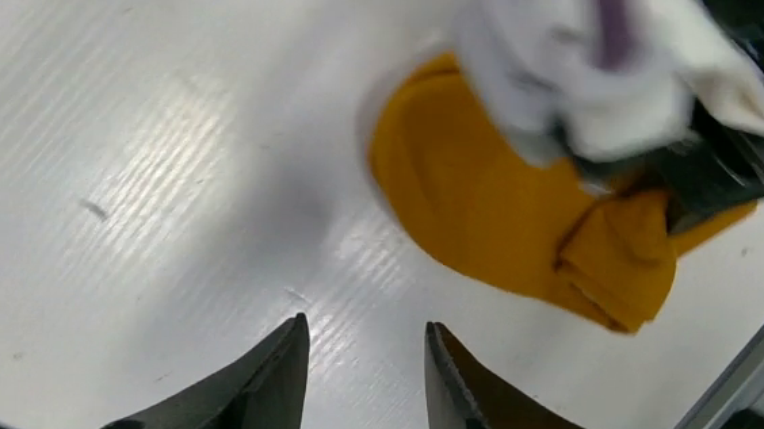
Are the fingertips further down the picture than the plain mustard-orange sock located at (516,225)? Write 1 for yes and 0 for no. 1
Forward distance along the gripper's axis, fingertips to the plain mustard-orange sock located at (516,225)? 91 mm
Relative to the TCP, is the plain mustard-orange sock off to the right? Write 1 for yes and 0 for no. 1
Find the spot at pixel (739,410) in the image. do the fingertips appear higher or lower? higher
